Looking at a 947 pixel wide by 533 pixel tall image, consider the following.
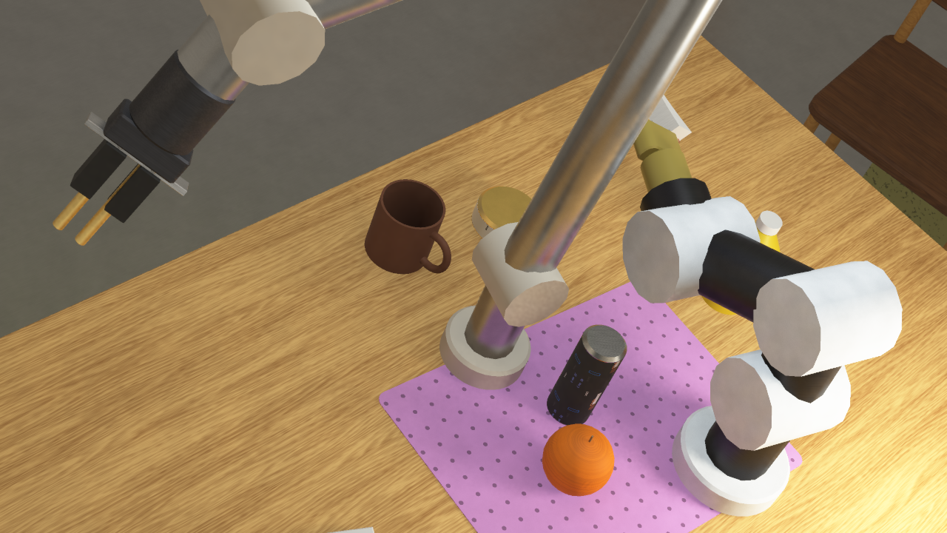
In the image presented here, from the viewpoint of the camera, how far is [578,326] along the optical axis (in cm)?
187.9

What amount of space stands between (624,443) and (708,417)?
10.6 centimetres

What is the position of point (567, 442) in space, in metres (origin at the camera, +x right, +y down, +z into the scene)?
(0.103, 0.193, 1.667)

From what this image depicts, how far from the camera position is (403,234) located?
179.9 centimetres

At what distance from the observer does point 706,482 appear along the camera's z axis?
5.682ft

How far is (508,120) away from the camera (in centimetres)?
209.5

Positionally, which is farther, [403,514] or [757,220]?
[757,220]

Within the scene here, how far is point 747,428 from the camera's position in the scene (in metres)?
1.657

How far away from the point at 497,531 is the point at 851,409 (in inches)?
21.29

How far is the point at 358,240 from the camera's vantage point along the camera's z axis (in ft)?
6.129

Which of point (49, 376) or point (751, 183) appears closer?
point (49, 376)

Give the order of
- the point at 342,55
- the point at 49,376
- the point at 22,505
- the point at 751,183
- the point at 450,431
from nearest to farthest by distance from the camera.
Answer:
the point at 22,505, the point at 49,376, the point at 450,431, the point at 751,183, the point at 342,55

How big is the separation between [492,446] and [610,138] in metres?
0.409

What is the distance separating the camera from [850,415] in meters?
1.915

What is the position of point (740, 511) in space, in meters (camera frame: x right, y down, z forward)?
(0.308, 0.281, 1.743)

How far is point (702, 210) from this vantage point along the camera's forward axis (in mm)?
1670

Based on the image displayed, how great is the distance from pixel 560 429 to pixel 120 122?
26.02 inches

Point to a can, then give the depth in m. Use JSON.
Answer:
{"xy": [587, 374], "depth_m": 1.697}
